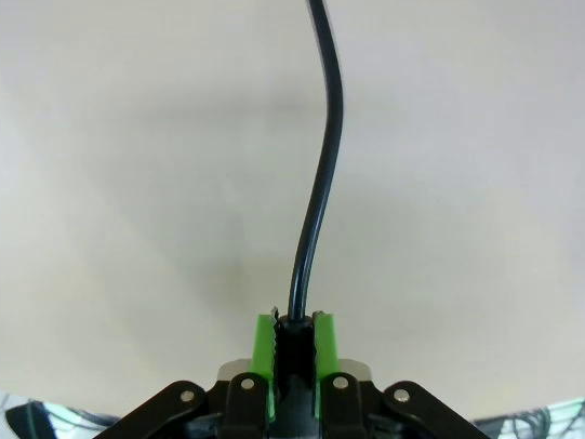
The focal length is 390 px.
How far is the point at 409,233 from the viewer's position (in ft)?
0.740

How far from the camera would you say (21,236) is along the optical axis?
237 mm

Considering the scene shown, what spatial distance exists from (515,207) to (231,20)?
202 mm

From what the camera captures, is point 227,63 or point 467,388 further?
point 467,388

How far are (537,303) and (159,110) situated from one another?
27.9cm

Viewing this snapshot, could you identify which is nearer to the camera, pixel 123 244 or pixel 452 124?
pixel 452 124

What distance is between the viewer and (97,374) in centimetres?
26.5

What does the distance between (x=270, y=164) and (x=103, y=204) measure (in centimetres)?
11.0

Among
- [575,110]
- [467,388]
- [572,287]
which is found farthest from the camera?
[467,388]

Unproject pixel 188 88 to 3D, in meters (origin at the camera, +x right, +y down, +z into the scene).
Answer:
(-0.058, -0.075, 0.207)

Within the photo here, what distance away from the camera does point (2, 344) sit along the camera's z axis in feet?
0.872

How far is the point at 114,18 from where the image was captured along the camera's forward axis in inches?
7.72

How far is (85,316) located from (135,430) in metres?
0.204

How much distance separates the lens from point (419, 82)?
20.2 centimetres

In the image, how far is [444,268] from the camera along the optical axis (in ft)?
0.756

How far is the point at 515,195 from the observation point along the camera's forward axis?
8.51 inches

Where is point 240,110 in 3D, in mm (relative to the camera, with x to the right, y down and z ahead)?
(-28, -60, 210)

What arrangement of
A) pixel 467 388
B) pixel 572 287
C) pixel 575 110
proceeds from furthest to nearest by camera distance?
pixel 467 388, pixel 572 287, pixel 575 110

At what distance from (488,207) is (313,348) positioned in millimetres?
151

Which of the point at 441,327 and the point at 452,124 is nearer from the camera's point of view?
the point at 452,124

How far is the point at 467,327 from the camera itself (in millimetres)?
241

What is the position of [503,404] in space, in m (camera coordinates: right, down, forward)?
(0.172, 0.148, 0.259)

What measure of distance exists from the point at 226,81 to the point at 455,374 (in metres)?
0.248
